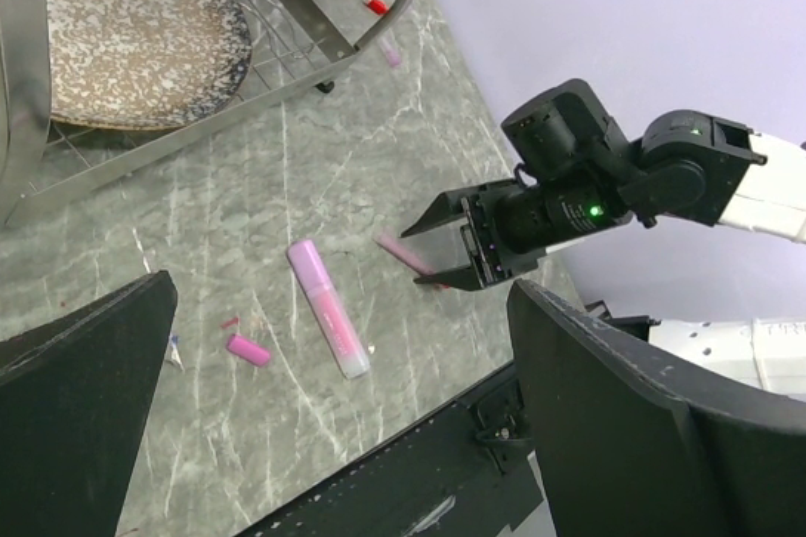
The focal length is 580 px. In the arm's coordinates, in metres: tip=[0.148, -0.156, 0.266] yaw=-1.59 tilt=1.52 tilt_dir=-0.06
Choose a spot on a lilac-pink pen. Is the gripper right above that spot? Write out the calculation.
Lilac-pink pen: at (311, 272)
Going straight down, the gripper lands at: (32, 456)
Error right in the image ≈ 0.156 m
Error up in the image ≈ 0.167 m
Image right, in the arm's axes = (cos(yaw), sin(yaw)) = (cos(-1.59), sin(-1.59)) = (-0.019, -1.000)
Image up, in the arm's axes = (-sin(yaw), cos(yaw)) = (1.000, -0.019)
Move = error right × image right + error up × image up = 0.156 × (-0.019, -1.000) + 0.167 × (1.000, -0.019) = (0.164, -0.159) m
Target = tip + move = (0.148, -0.156) + (0.164, -0.159) = (0.312, -0.315) m
Length of the move = √(0.164² + (-0.159)²) = 0.228 m
Lined up (within 0.02 m)? 0.228 ≥ 0.02, so no
